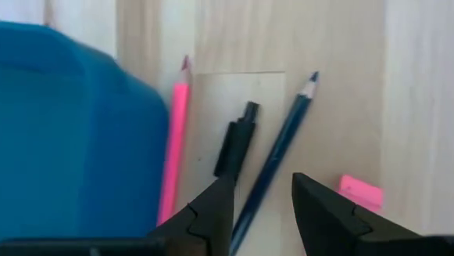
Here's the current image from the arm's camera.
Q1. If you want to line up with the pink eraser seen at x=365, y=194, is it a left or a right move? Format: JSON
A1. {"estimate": "right"}

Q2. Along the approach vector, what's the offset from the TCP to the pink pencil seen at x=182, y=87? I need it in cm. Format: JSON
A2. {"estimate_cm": 4}

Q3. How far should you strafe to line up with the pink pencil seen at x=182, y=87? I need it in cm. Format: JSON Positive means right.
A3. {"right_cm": -4}

